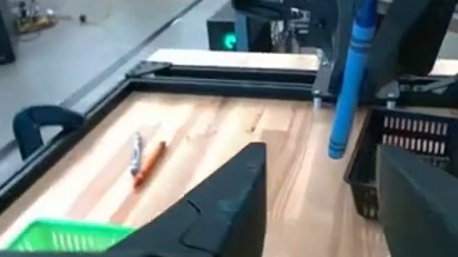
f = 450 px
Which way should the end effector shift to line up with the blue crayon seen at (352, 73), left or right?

Easy: right.

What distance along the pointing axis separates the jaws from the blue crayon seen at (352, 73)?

I'd say 0.079 m.

